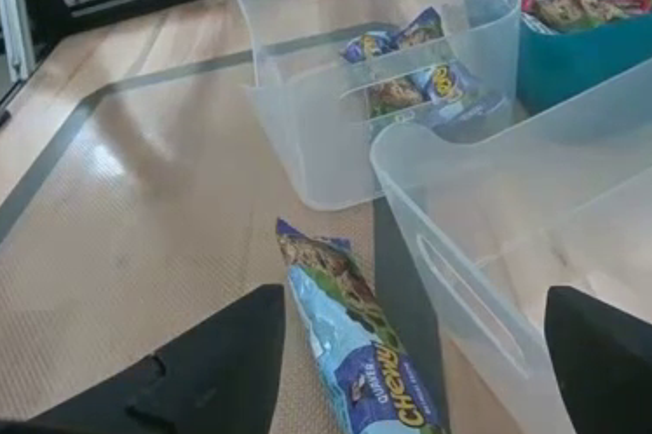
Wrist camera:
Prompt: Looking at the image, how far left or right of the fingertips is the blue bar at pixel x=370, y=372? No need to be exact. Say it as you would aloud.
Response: Eight millimetres left.

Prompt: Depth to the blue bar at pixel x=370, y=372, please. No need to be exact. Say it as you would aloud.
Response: One hundred ninety-two millimetres.

